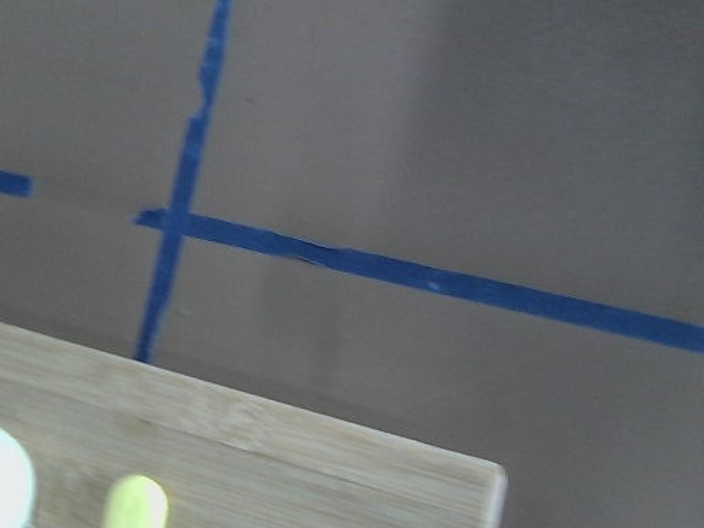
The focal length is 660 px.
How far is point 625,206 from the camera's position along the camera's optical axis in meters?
0.249

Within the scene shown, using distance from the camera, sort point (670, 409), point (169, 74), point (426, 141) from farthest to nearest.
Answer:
point (169, 74), point (426, 141), point (670, 409)

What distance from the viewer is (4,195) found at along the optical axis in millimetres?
303

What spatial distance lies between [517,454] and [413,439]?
1.58 inches

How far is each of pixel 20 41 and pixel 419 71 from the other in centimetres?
18.5

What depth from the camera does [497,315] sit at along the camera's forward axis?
25.5cm

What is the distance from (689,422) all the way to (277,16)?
0.758ft

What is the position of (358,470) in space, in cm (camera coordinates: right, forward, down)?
(0.2, 24.2, 7.7)

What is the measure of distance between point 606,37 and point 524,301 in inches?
4.24

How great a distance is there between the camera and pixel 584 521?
0.791 feet

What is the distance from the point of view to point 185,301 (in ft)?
0.920

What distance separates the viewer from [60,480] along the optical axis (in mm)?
265

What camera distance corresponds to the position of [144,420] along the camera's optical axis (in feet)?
0.857

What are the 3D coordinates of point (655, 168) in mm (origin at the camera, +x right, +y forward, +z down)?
(115, 249, -36)

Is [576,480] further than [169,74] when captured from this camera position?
No

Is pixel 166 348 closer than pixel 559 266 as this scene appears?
No

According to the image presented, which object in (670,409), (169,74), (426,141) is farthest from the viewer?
(169,74)

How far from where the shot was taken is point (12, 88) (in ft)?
1.007

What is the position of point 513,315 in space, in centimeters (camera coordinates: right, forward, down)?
(6.3, 25.3, 2.0)

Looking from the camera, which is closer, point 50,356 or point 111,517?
point 111,517

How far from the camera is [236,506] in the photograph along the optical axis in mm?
249

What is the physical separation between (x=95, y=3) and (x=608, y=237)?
0.245 m

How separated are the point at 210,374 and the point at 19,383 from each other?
79 mm
